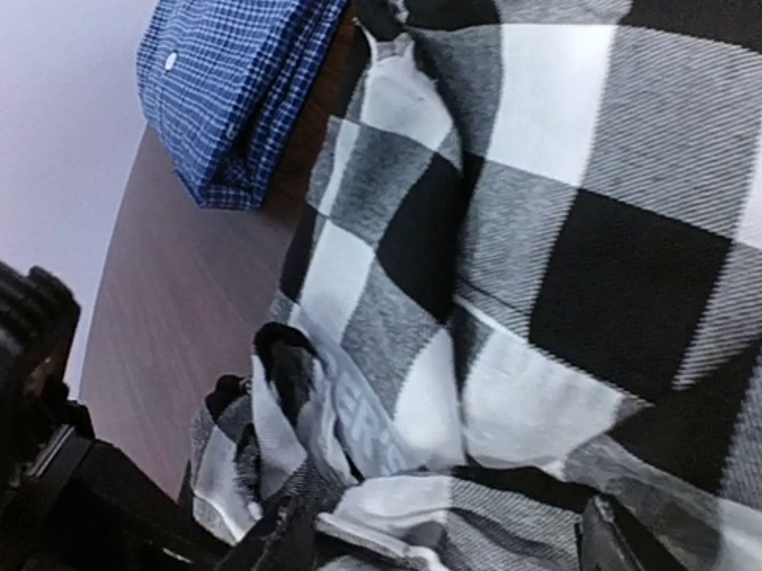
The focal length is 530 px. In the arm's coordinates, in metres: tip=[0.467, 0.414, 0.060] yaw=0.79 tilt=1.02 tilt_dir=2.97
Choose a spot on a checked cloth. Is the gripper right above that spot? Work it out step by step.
Checked cloth: pixel (612, 247)
Spot straight below the gripper: (525, 510)
Gap right in the picture ≈ 0.026 m
Gap up in the picture ≈ 0.058 m
Picture right, in the arm's axes = (cos(yaw), sin(yaw)) = (cos(0.79), sin(0.79)) = (0.704, 0.710)
Picture up, in the arm's axes = (-sin(yaw), cos(yaw)) = (-0.710, 0.704)
Move = gap right * picture right + gap up * picture up = 0.026 * (0.704, 0.710) + 0.058 * (-0.710, 0.704) = (-0.023, 0.059) m
New position = tip + move = (0.467, 0.414) + (-0.023, 0.059) = (0.444, 0.473) m
Length of the move = sqrt((-0.023)^2 + 0.059^2) = 0.063 m
Lined up (within 0.02 m)? 0.063 >= 0.02, so no
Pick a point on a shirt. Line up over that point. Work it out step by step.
Shirt: pixel (250, 10)
Spot straight below the gripper: (525, 510)
Gap right in the picture ≈ -0.142 m
Gap up in the picture ≈ 0.235 m
Picture right, in the arm's axes = (cos(yaw), sin(yaw)) = (cos(0.79), sin(0.79)) = (0.704, 0.710)
Picture up, in the arm's axes = (-sin(yaw), cos(yaw)) = (-0.710, 0.704)
Move = gap right * picture right + gap up * picture up = -0.142 * (0.704, 0.710) + 0.235 * (-0.710, 0.704) = (-0.267, 0.065) m
New position = tip + move = (0.467, 0.414) + (-0.267, 0.065) = (0.200, 0.479) m
Length of the move = sqrt((-0.267)^2 + 0.065^2) = 0.275 m
Lined up to begin with (within 0.02 m)? 0.275 >= 0.02, so no
